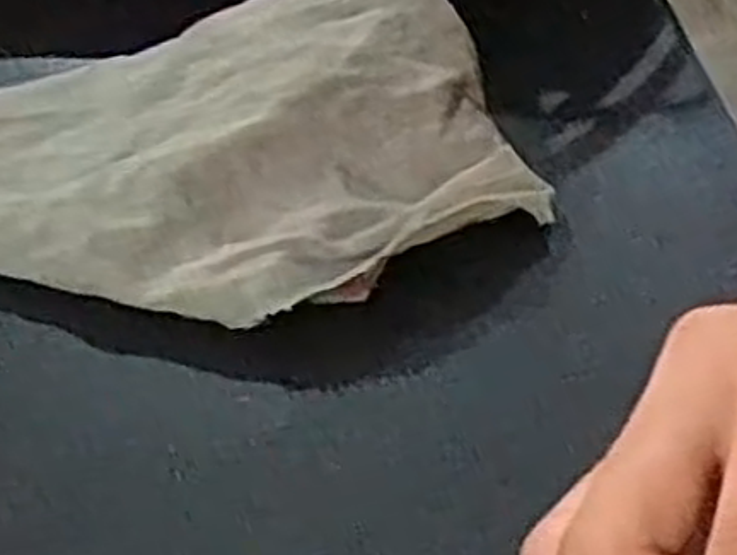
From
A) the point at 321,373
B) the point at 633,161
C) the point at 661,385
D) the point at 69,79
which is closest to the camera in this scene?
the point at 661,385

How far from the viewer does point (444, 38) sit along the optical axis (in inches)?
13.47

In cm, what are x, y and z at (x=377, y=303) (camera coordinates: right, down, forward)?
(0.2, 0.7, 31.5)

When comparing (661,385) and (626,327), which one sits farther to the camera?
(626,327)

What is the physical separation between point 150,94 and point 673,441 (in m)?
0.204

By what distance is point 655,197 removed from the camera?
13.01 inches

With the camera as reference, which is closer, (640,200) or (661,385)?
(661,385)

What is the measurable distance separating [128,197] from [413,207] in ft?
0.254

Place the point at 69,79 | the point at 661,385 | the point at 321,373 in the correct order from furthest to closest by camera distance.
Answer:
the point at 69,79 → the point at 321,373 → the point at 661,385

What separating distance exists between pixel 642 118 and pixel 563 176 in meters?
0.033

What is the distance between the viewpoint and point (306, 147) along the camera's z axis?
329mm

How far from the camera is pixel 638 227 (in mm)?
324

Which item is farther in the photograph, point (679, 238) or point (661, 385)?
point (679, 238)

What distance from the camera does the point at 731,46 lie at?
1.510m

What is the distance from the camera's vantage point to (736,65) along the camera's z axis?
149.0 cm

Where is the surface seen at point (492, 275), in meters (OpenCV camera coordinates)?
(0.033, 0.000, 0.319)

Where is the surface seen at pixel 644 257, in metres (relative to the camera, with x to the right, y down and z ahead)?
(0.073, -0.005, 0.319)

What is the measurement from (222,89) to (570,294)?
11.3 centimetres

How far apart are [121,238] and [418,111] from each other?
88mm

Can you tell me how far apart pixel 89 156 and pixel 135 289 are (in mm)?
50

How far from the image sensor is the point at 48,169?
0.352 meters

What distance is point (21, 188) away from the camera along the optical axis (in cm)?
34.7

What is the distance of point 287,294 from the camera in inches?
12.10
